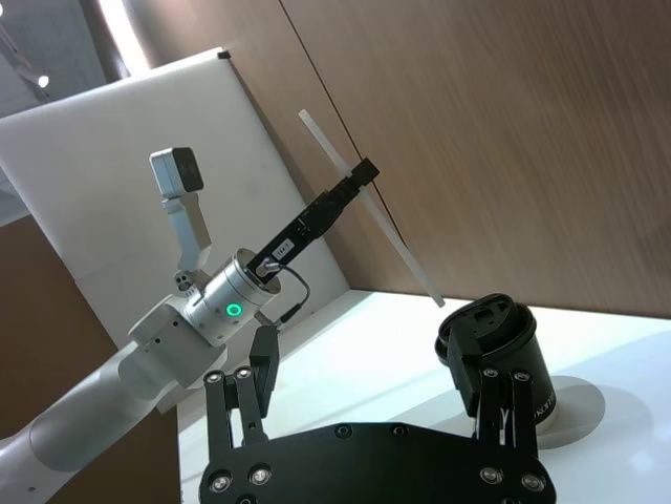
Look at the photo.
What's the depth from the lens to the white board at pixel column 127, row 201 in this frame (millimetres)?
Approximately 873 millimetres.
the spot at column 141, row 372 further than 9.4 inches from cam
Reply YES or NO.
YES.
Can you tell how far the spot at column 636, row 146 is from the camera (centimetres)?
The depth is 34.6 centimetres.
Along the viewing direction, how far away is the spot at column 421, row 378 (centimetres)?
Somewhere near 52.4 centimetres.
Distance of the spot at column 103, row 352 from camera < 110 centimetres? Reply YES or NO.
YES.
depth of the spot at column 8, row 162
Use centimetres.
77.8 centimetres.
